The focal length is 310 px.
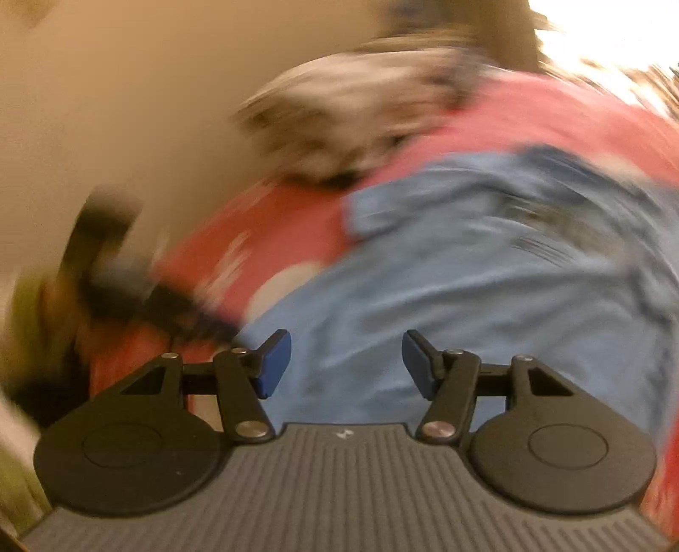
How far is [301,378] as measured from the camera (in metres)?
0.282

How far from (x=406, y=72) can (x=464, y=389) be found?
0.468 metres

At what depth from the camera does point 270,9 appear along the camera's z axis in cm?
96.9

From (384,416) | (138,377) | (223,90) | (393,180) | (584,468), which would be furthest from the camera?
(223,90)

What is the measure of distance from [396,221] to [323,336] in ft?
0.509

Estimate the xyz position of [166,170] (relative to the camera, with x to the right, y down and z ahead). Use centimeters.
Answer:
(-66.2, -35.7, 99.3)

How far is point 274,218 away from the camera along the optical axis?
48.5 centimetres

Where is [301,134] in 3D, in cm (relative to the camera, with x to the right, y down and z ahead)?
(-6.8, -20.1, 44.8)

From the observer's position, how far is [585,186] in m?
0.314

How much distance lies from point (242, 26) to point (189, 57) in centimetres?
25.8

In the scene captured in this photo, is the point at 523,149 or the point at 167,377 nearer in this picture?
the point at 167,377

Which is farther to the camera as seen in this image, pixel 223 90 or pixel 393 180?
pixel 223 90

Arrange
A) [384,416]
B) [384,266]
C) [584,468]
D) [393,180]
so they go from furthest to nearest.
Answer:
[393,180] → [384,266] → [384,416] → [584,468]

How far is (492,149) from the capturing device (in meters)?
0.437

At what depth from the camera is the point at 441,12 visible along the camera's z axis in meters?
1.236

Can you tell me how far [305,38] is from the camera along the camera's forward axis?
3.704ft

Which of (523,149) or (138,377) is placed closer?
(138,377)

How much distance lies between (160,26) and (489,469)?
1.338m

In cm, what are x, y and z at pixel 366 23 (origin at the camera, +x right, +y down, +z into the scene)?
(9.8, -123.8, 126.3)

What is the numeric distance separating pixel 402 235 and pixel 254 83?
1.102m

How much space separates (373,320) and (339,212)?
192 millimetres

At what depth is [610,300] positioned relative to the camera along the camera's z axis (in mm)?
216

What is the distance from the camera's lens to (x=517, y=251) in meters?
0.294
